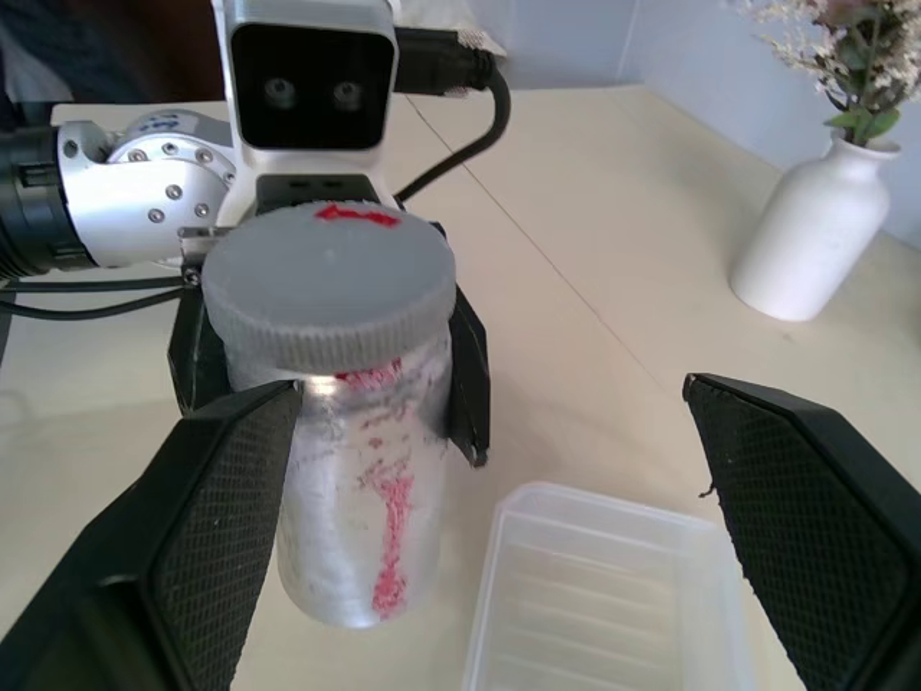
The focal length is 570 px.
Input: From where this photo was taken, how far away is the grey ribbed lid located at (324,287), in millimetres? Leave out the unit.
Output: 109
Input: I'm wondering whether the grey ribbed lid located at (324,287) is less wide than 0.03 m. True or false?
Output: false
